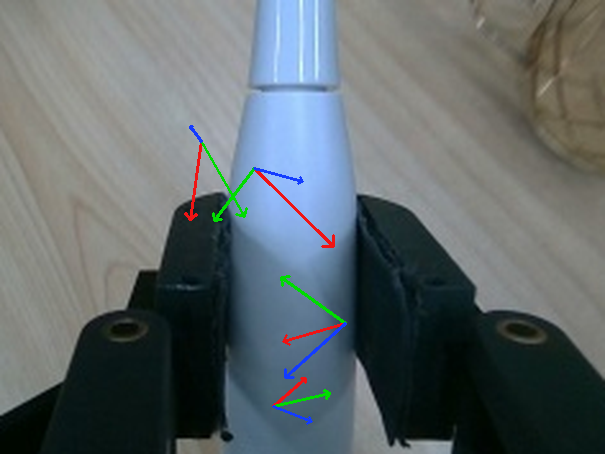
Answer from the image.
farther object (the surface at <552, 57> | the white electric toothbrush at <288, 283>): the surface at <552, 57>
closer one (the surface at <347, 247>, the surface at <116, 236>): the surface at <347, 247>
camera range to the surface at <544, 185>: 200 mm
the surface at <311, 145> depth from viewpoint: 88 mm
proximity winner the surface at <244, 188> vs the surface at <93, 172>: the surface at <244, 188>
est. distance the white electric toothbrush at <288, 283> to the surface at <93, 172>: 141 mm
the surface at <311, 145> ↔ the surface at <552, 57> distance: 129 mm
